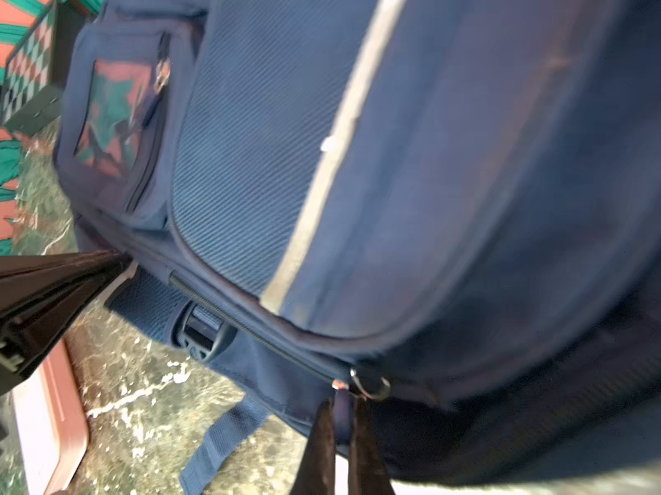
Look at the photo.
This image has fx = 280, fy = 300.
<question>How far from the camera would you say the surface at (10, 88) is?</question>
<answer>Looks like 0.483 meters.</answer>
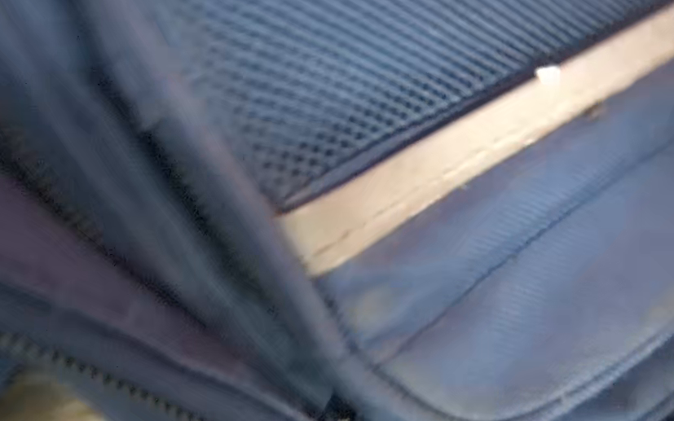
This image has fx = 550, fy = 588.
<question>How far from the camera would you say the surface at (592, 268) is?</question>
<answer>Looks like 0.109 meters.</answer>
